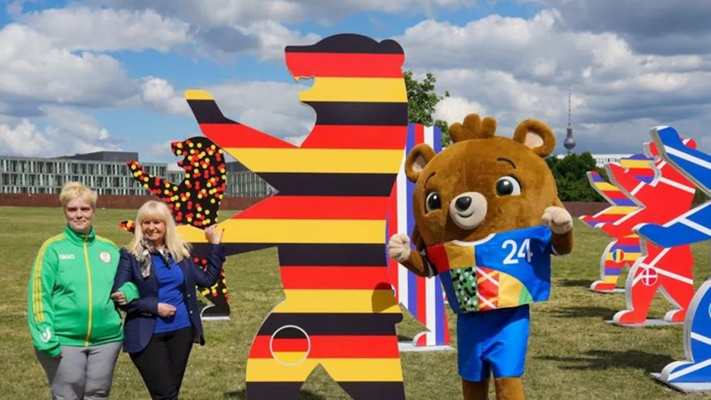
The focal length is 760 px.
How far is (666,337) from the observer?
30.0 ft

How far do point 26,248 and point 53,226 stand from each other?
11586 mm

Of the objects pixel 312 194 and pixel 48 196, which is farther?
pixel 48 196

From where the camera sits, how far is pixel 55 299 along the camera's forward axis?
4009 millimetres

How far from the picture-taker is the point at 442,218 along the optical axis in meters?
4.60

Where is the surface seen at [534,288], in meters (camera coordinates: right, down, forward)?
(1.06, 0.53, 4.47)

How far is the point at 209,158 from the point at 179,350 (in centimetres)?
644

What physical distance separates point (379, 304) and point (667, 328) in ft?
21.2

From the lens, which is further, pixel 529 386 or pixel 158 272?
pixel 529 386

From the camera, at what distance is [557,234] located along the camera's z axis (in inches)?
172

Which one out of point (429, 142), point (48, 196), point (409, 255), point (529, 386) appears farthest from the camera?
point (48, 196)

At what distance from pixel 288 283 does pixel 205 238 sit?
58 centimetres

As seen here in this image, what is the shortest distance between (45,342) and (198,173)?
265 inches

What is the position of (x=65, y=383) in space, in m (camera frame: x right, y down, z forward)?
(-1.54, 0.97, 4.05)

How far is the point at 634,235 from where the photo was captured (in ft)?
40.4

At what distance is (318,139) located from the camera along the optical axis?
4832mm

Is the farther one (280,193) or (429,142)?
(429,142)

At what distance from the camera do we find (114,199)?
62782 mm

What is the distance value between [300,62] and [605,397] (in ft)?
12.7

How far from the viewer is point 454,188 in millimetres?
4548

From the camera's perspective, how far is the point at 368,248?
4771 mm

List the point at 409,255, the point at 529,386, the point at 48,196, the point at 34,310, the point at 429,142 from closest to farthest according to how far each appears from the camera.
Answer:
the point at 34,310 < the point at 409,255 < the point at 529,386 < the point at 429,142 < the point at 48,196

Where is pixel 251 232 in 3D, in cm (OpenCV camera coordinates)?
(-65, 20, 475)
